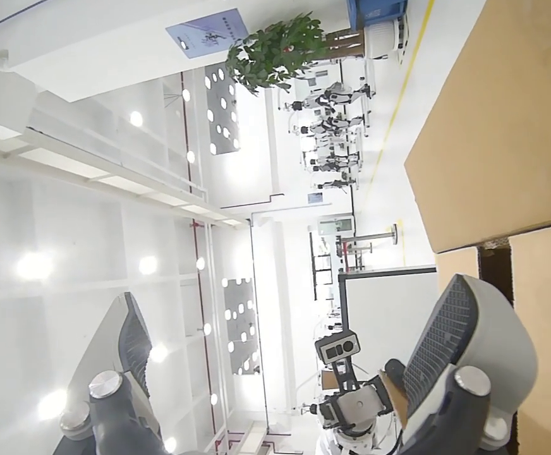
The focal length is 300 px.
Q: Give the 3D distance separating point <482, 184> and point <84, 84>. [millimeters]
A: 4385 millimeters
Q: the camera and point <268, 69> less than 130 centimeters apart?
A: No
